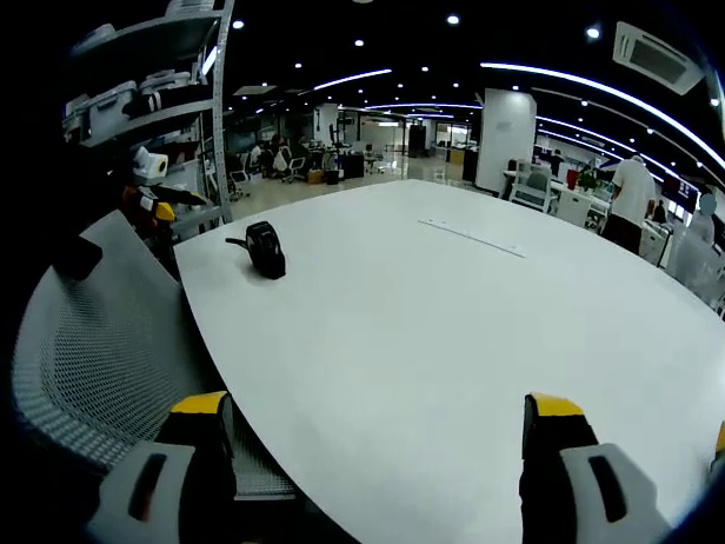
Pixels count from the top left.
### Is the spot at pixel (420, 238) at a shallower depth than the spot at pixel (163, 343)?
No

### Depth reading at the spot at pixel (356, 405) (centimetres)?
21.9

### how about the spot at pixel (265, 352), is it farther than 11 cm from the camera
Yes

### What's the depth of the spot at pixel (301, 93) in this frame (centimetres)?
556.6

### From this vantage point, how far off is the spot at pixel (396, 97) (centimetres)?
576.0

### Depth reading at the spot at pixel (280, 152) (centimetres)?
509.2

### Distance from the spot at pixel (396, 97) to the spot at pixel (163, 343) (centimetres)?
755.7

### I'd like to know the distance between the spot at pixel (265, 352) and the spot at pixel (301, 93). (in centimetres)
753.3

